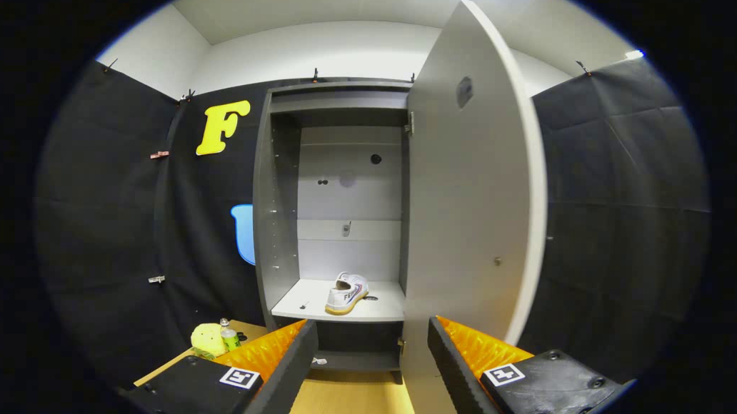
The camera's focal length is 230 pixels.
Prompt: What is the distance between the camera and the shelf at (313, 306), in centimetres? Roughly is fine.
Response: About 53 centimetres.

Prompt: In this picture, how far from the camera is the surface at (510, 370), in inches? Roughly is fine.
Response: About 2 inches from the camera.

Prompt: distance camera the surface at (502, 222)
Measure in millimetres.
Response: The camera is 178 millimetres from the surface at (502, 222).

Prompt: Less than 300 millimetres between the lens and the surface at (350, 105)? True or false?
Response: false

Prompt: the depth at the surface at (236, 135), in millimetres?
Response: The camera is 934 millimetres from the surface at (236, 135).

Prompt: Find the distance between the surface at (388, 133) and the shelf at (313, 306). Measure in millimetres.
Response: Roughly 671 millimetres in a straight line.

